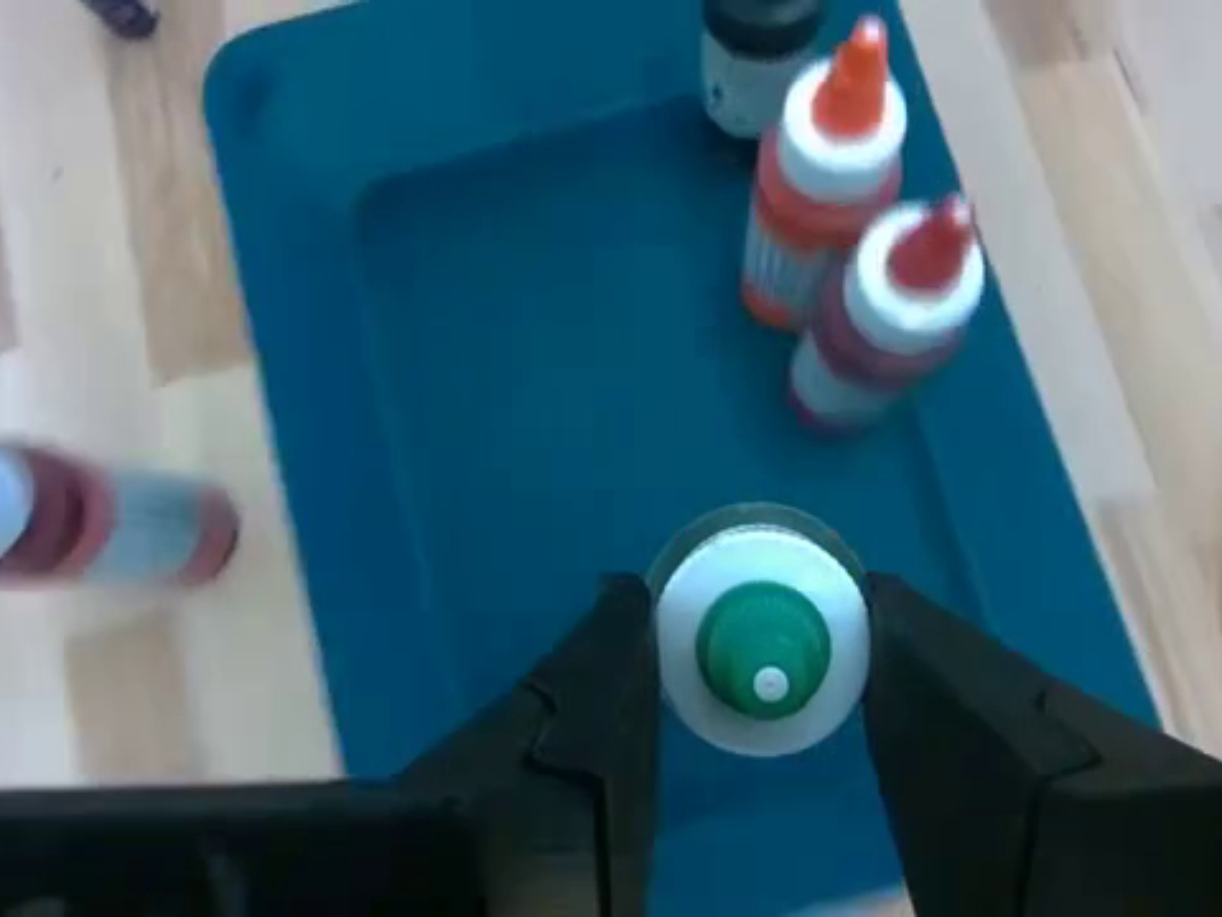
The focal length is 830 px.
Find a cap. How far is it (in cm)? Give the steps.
Position in the image: (762, 635)
Endpoints: (716, 602), (812, 697)
Size in pixels = √((812 − 716)² + (697 − 602)²) = 135 px
True size ≈ 1.5 cm
Distance from the camera = focal length × true size ÷ size in pixels = 830 × 1.5 ÷ 135 = 9.2 cm
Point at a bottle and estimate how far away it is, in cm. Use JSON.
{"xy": [831, 154], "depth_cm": 17.9}
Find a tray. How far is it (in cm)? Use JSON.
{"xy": [525, 373], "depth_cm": 27.6}
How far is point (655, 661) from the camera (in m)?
0.09
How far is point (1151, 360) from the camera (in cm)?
27.1
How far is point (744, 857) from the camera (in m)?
0.22
